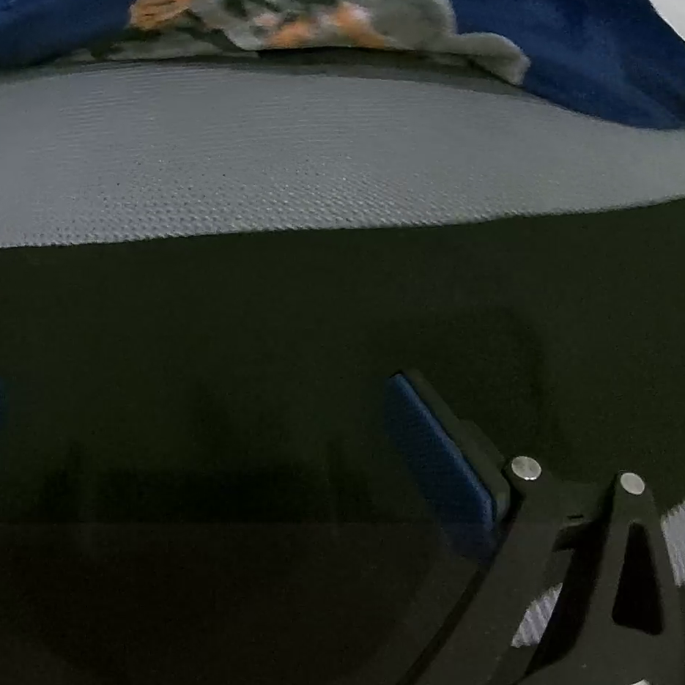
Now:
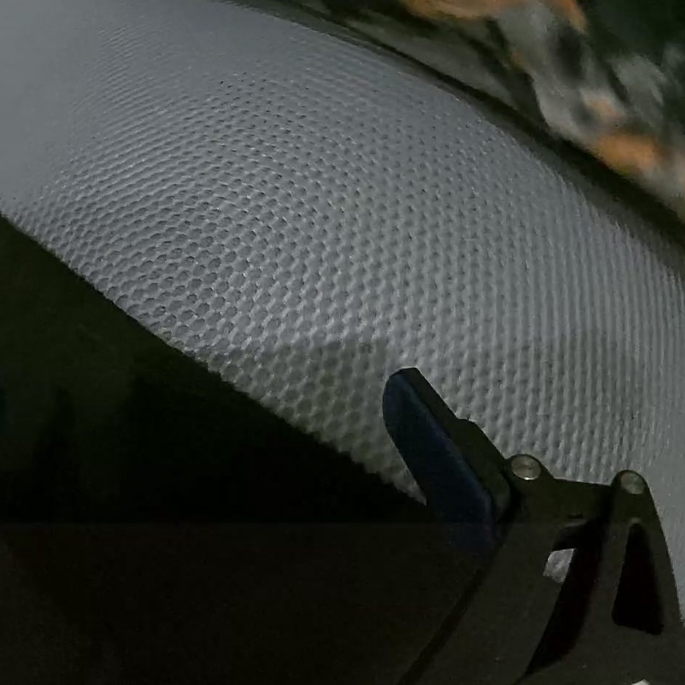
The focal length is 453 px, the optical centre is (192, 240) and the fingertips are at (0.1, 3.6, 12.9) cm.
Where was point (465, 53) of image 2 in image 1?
[181, 38]
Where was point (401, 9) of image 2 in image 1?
[136, 31]
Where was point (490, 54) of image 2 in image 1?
[194, 30]
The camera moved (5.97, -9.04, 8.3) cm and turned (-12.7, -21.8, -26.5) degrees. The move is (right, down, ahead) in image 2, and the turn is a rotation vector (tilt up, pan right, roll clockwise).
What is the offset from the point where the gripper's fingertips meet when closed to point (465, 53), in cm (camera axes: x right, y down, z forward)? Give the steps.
Same point in image 1: (181, 38)
Lens distortion: too large to triangulate
Estimated depth ≈ 15.4 cm
Right of the camera ≈ 11.5 cm
Down from the camera ≈ -7.9 cm
Offset = (right, down, depth) - fingertips = (11.5, -7.9, 15.4) - (0.1, 3.6, 12.9) = (11.4, -11.5, 2.5) cm
Between the fingers? no
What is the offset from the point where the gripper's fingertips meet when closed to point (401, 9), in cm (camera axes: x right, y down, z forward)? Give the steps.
Same point in image 1: (136, 31)
Lens distortion: too large to triangulate
Estimated depth ≈ 16.3 cm
Right of the camera ≈ 9.0 cm
Down from the camera ≈ -10.0 cm
Offset = (right, down, depth) - fingertips = (9.0, -10.0, 16.3) - (0.1, 3.6, 12.9) = (8.9, -13.6, 3.4) cm
Between the fingers? no
